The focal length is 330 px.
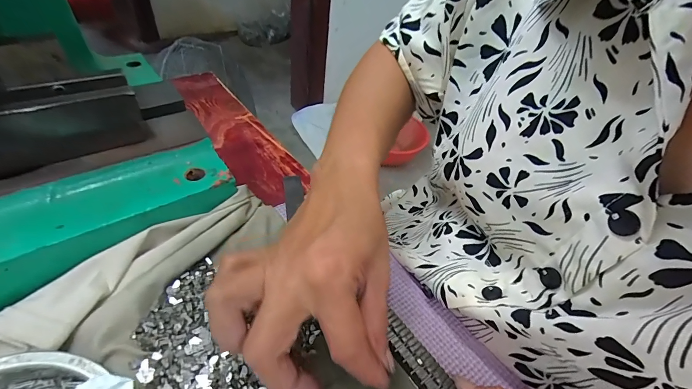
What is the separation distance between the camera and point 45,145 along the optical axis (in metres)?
0.22

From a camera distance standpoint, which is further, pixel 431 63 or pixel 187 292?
pixel 431 63

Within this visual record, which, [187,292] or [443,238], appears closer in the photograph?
[187,292]

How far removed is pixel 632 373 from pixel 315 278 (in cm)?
15.2

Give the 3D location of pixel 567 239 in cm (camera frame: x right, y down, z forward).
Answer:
(11.9, 2.4, 17.9)

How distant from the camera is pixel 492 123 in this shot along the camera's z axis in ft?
0.72

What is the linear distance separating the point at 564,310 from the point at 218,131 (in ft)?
1.21

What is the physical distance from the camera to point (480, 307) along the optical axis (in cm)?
20.7

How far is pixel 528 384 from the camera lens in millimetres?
225

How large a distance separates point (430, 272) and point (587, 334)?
0.10 meters

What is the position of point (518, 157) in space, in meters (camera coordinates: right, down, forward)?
(0.105, -0.022, 0.203)

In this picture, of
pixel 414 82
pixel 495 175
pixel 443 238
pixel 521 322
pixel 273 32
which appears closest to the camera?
pixel 521 322

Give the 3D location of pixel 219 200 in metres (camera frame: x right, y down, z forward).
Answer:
(-0.102, 0.005, 0.268)

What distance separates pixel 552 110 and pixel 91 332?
0.30 metres

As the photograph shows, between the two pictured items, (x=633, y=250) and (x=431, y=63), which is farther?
(x=431, y=63)

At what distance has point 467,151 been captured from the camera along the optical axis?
0.773 feet

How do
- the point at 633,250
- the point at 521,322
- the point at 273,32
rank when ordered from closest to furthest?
the point at 633,250, the point at 521,322, the point at 273,32

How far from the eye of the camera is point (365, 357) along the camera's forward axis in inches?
6.82

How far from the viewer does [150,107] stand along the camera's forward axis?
0.29m

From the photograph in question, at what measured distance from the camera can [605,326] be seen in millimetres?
153

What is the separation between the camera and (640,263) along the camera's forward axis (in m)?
0.15

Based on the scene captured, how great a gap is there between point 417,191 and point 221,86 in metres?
0.31

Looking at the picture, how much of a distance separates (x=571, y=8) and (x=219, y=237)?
274mm
